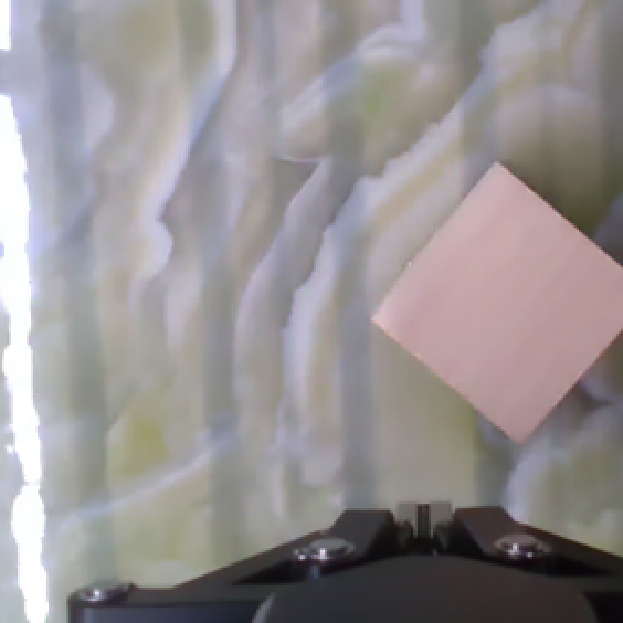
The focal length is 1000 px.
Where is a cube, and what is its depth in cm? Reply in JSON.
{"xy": [509, 301], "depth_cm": 24.6}
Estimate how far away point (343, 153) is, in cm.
28.8
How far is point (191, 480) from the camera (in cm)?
29.9
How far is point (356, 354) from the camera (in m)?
0.294
